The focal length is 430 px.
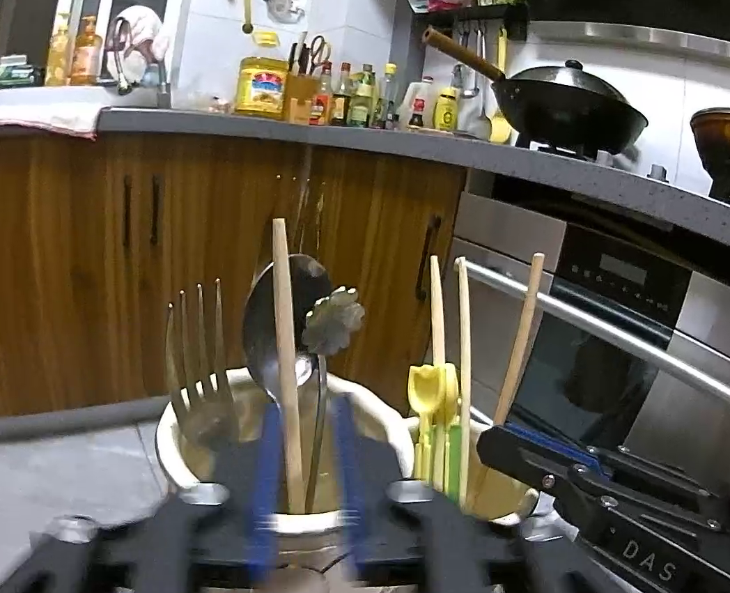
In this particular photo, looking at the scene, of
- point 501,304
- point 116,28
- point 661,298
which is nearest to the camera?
point 661,298

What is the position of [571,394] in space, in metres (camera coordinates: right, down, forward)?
(0.301, 0.136, 0.557)

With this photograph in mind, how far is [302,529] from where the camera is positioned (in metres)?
0.10

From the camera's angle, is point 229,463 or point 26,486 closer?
point 229,463

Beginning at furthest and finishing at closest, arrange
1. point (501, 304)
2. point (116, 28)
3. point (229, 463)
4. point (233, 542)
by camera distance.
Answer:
point (116, 28) → point (501, 304) → point (229, 463) → point (233, 542)

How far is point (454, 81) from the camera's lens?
49.50 inches

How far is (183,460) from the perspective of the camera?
0.12 meters

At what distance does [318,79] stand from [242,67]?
258mm

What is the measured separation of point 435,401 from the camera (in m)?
0.21

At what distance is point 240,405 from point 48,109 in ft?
2.68

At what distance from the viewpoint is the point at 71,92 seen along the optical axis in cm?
100.9

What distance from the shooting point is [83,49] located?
1.01 metres

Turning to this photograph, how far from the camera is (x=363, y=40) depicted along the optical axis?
4.327 ft

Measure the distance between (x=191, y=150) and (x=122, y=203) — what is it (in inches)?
7.53

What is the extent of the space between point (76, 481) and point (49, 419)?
184 mm

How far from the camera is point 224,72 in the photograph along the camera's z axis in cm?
127.4

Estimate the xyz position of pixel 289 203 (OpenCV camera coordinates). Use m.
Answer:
(-0.186, -0.233, 1.050)

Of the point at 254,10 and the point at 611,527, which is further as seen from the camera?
the point at 254,10

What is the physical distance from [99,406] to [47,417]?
0.15m

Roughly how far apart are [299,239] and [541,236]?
668mm

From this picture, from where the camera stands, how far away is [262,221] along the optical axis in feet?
3.34

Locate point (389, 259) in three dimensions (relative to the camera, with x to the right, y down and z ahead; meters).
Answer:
(0.049, -0.072, 0.840)

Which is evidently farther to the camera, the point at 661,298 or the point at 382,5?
the point at 382,5
